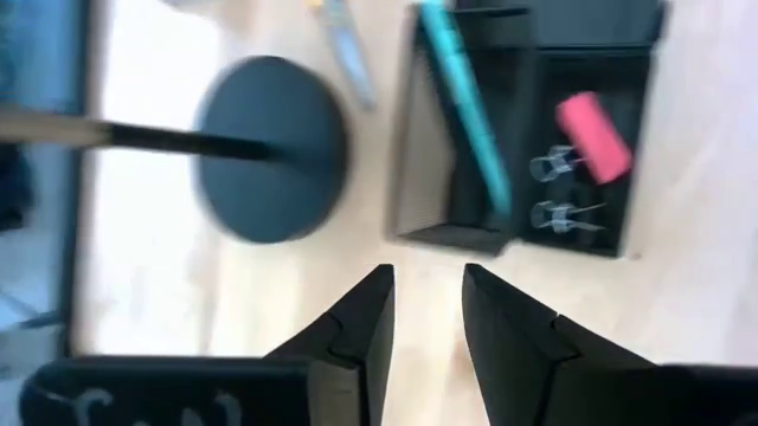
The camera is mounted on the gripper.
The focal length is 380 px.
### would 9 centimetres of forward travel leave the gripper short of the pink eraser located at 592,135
yep

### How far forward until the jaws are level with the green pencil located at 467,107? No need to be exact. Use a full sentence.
Projected onto the approach axis, the distance from the fingertips to the green pencil located at 467,107 comes to 4 inches.

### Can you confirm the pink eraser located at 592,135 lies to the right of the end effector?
yep

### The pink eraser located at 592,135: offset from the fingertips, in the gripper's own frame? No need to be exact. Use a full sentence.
You'd move 4 inches to the right, 1 inch up and 5 inches forward.

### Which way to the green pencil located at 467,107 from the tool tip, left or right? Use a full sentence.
To grasp the green pencil located at 467,107, the jaws have to slide right.

